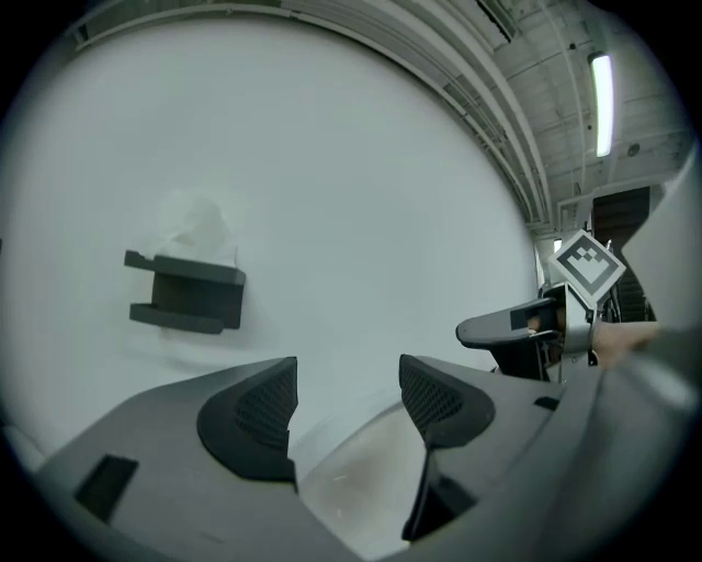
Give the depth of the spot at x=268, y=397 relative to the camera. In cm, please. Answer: 5.6
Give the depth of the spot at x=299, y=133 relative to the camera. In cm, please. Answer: 32.0
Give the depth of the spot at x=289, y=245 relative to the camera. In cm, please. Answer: 30.2
